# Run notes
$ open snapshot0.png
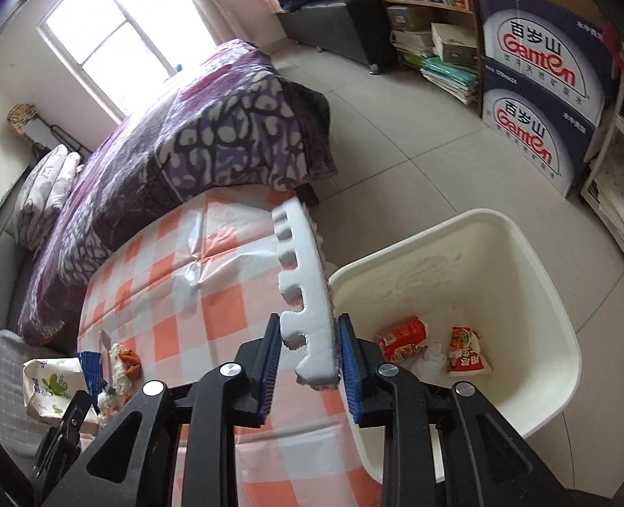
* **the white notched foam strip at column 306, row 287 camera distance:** 0.118 meters.
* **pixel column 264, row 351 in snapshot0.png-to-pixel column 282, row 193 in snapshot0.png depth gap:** 0.404 meters.
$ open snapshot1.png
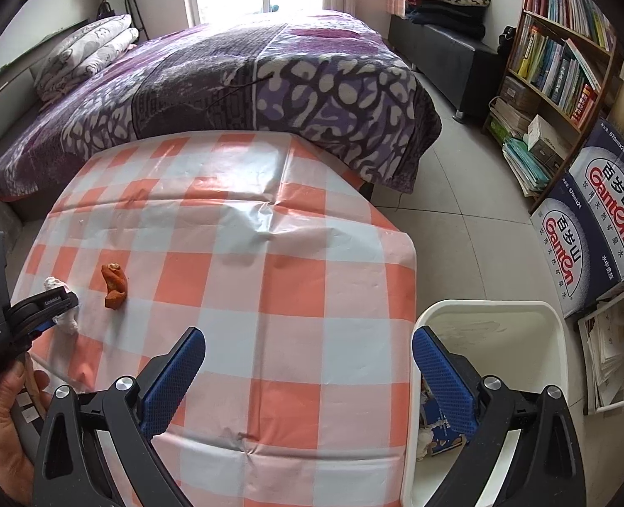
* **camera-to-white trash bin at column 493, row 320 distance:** 0.237 meters.
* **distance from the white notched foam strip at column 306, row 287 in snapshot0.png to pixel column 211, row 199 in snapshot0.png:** 0.359 meters.
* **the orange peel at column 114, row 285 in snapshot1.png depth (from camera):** 0.206 meters.
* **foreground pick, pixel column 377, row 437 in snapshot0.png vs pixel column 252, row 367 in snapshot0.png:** Pixel column 252, row 367 in snapshot0.png.
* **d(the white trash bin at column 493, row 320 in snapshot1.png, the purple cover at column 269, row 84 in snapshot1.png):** 0.467 meters.
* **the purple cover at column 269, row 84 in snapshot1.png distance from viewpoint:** 0.349 meters.
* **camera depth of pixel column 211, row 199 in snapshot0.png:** 0.414 meters.
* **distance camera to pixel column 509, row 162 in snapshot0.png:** 0.507 meters.
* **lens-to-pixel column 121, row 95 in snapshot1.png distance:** 0.352 meters.
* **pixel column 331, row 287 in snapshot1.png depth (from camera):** 0.226 meters.
